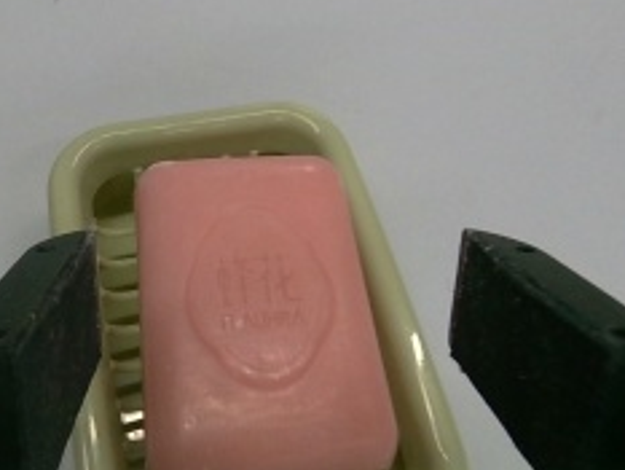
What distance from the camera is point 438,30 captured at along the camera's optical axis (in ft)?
0.781

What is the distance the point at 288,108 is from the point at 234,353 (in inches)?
3.12

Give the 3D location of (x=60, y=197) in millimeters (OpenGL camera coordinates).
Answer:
(-65, 10, -143)

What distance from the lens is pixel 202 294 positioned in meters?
0.122

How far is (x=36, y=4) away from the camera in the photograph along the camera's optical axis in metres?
0.209

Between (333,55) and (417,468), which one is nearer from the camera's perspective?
(417,468)

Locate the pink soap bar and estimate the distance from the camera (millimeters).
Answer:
[264, 323], 122 millimeters

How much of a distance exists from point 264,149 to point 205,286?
0.064m

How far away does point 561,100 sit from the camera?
0.763ft

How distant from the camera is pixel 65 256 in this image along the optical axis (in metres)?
0.084

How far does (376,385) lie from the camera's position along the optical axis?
125mm

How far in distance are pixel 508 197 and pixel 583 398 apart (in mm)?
139

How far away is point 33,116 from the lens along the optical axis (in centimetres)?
18.7

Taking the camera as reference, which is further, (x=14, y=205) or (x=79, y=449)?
(x=14, y=205)

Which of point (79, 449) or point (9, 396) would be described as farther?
point (79, 449)

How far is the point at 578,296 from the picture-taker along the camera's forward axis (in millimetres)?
84

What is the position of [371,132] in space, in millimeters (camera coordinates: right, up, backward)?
(20, 36, -210)

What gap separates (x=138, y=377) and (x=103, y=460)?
24mm
